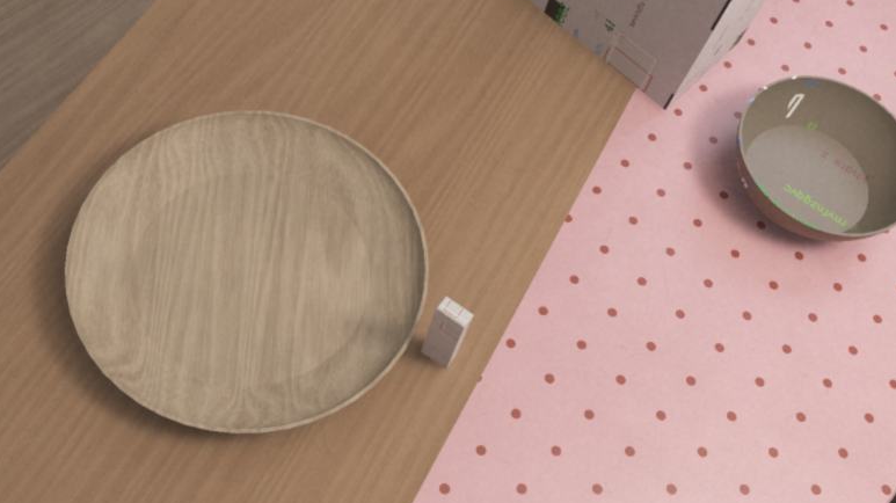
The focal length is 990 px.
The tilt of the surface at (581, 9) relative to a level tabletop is 90 degrees.
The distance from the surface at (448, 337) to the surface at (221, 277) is 14.2 cm.
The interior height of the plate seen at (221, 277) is 1.9 cm.
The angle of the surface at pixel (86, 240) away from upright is 52 degrees.
